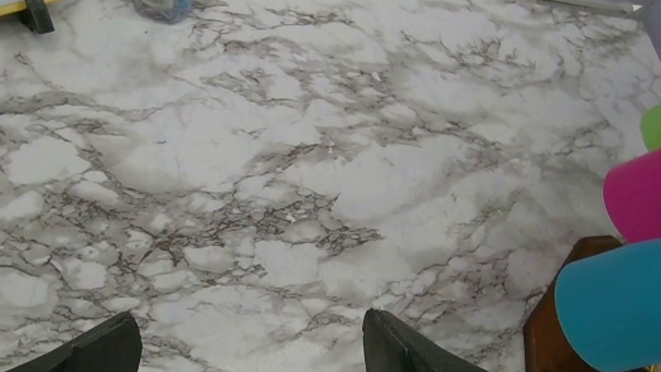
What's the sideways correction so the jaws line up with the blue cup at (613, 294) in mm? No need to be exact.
Right by 226 millimetres.

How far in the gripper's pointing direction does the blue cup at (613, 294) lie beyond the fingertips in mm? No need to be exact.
101 millimetres.

